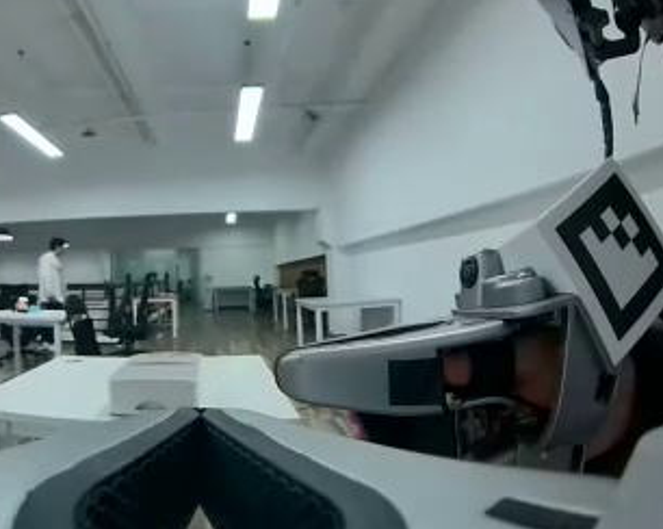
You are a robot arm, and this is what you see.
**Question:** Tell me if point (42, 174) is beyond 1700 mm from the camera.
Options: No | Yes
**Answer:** Yes

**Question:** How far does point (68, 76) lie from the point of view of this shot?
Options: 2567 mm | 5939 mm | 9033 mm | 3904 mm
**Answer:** 2567 mm

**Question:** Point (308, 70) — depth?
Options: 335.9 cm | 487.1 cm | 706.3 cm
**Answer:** 335.9 cm

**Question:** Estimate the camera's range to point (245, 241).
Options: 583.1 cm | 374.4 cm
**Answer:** 583.1 cm

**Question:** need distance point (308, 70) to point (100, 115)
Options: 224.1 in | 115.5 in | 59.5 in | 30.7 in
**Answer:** 115.5 in

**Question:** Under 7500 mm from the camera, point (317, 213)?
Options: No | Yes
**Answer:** Yes

